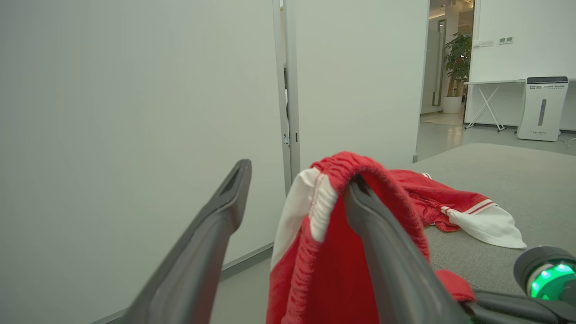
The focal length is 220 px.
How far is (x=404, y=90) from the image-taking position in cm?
119.5

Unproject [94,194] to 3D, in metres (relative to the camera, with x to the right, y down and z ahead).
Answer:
(-0.478, 0.095, 0.528)

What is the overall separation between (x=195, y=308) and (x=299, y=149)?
0.821 m

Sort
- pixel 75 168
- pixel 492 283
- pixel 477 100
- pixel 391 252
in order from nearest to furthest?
pixel 391 252 < pixel 492 283 < pixel 75 168 < pixel 477 100

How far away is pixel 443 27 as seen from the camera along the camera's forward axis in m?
3.793

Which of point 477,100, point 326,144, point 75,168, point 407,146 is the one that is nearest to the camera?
point 75,168

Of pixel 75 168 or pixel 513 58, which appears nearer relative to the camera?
pixel 75 168

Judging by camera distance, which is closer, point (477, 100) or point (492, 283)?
point (492, 283)

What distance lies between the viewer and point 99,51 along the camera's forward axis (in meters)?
0.483

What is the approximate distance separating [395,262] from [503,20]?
4.044 m

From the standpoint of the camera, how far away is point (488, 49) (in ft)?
9.067

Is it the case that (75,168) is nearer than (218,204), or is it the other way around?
(218,204)

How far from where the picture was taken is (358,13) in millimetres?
906

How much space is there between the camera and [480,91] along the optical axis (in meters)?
2.936

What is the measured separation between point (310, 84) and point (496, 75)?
3.350m

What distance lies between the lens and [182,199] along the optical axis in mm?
653

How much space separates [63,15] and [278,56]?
547 mm

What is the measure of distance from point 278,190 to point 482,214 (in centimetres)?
59.8

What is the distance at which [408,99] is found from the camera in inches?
48.73

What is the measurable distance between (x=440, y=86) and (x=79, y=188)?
5119 mm

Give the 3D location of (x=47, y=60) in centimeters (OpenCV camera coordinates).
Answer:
(-50.8, -20.3, 43.4)

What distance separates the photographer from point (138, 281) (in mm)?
619

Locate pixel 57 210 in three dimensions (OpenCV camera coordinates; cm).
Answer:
(-54.0, 13.0, 49.0)
